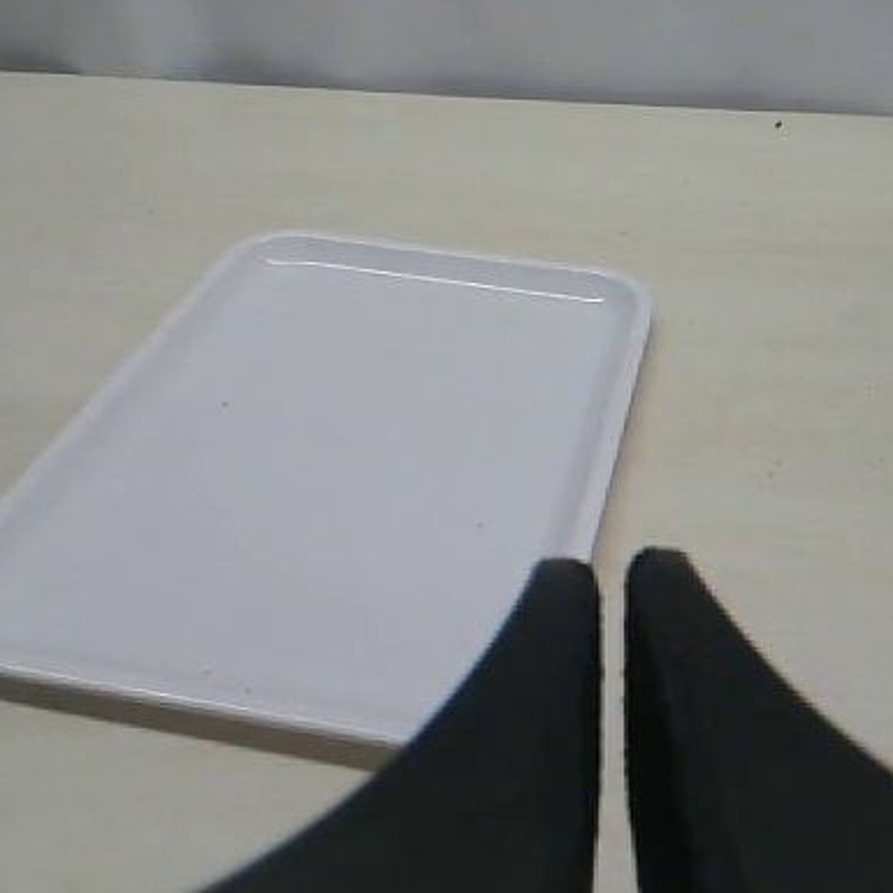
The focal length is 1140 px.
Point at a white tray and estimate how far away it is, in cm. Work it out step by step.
Pixel: (286, 527)
Edges: (65, 433), (597, 525)
Span in the image = sqrt((597 - 65)^2 + (525 - 433)^2) = 540 px
Real span ≈ 19.6 cm
Depth = focal length * real span / span in the image = 1140 * 19.6 / 540 = 41.4 cm
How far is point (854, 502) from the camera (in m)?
0.405
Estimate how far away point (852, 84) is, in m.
0.678
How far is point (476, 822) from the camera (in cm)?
6.7
